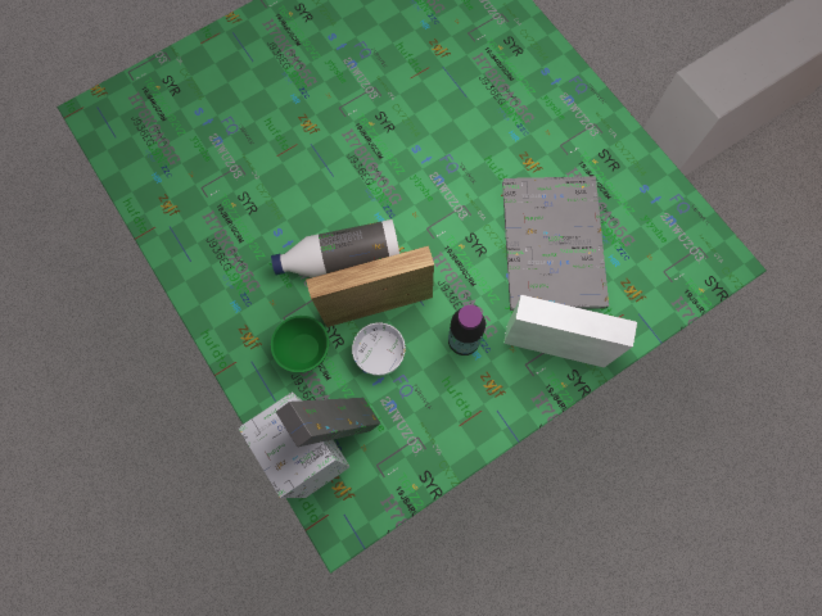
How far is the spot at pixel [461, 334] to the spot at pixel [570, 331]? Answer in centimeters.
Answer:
14
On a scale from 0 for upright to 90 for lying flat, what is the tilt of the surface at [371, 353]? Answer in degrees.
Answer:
90
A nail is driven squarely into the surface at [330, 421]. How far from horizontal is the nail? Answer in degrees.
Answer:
16
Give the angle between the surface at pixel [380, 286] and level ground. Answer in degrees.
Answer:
90
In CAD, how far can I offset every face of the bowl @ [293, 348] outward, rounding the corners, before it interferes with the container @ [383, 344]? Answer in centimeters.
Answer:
3
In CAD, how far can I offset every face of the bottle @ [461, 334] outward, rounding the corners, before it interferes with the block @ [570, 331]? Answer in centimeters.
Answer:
3
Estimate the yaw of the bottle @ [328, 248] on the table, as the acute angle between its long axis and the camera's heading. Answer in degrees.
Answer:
81
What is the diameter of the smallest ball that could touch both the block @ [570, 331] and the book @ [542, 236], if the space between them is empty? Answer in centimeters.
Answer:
2
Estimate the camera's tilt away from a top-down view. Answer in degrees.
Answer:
16
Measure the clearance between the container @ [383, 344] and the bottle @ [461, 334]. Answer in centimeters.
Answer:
6
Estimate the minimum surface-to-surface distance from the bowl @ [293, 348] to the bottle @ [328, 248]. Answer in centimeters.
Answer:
6
